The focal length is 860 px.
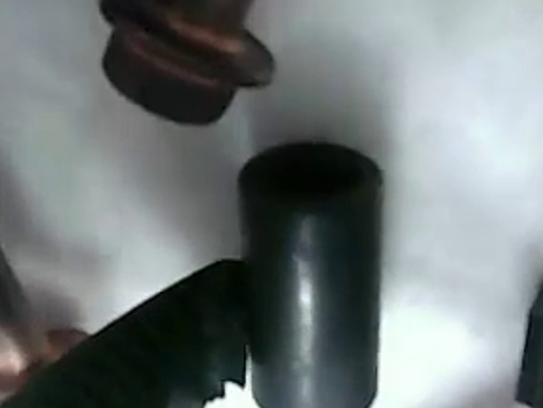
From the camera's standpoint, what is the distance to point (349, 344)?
0.126 m

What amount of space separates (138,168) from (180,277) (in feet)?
0.068

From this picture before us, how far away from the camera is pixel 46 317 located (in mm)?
146

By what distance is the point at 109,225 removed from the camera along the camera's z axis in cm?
13.6

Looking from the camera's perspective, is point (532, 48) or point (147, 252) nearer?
point (532, 48)

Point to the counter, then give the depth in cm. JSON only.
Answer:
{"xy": [473, 151], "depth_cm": 12.3}

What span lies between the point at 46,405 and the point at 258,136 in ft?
0.155

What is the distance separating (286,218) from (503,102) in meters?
0.035

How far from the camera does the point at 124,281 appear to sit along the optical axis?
0.141m

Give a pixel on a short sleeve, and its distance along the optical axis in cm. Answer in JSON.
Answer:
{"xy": [313, 279], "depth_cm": 11.9}

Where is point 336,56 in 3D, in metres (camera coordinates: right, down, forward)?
(0.009, -0.020, 0.118)

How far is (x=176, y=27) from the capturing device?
0.332 ft

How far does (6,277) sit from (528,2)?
84mm

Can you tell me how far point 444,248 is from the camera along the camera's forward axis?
131mm

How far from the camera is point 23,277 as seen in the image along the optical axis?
0.142 m

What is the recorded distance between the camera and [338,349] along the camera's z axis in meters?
0.126

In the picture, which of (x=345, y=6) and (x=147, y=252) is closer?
(x=345, y=6)

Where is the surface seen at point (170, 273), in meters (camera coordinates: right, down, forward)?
(-0.016, 0.011, 0.140)
